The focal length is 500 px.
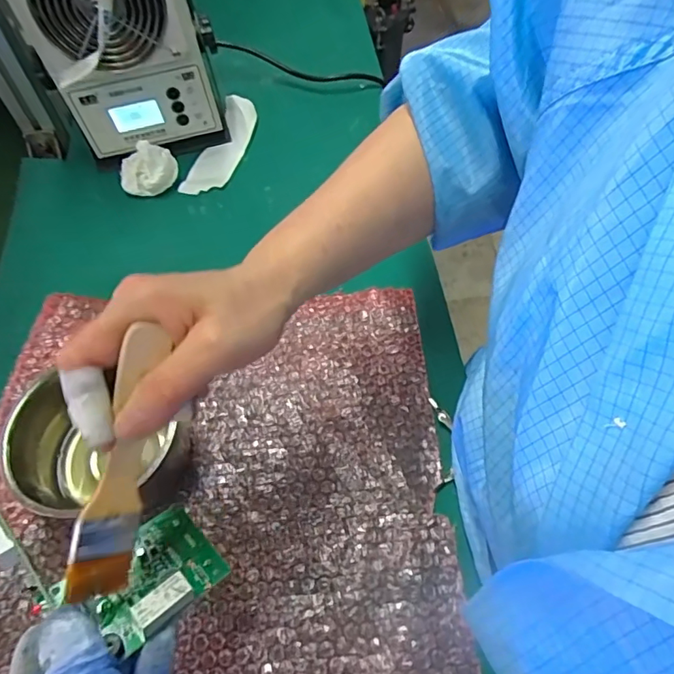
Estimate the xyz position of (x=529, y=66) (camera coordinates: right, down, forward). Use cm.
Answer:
(10.0, -13.9, 25.7)

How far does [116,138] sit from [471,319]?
3.452 feet

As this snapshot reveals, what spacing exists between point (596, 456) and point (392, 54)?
77.08 inches

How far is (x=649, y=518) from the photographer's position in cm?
14.8

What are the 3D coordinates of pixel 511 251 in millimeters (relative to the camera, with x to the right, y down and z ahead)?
(86, -42, 246)

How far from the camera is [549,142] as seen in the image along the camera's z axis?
0.219m

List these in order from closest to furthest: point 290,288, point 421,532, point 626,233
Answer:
point 626,233 < point 290,288 < point 421,532

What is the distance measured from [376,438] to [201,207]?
0.338 meters

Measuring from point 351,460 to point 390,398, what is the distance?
63 mm

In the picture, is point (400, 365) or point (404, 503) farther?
point (400, 365)

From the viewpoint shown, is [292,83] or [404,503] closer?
[404,503]

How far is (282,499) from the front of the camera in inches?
15.29

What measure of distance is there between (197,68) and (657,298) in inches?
20.86

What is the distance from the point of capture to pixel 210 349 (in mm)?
218

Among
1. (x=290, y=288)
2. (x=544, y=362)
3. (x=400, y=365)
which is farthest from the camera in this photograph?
(x=400, y=365)

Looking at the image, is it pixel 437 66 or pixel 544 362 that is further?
pixel 437 66

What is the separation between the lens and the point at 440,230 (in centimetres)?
33.5

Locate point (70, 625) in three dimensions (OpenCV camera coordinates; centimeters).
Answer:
(-11.5, 12.4, 21.4)

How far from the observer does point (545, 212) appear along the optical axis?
0.231 m

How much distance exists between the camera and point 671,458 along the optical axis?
14.0cm

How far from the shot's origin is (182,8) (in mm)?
496

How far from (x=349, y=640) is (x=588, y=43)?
0.365 meters

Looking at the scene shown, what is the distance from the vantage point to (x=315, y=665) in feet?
1.090
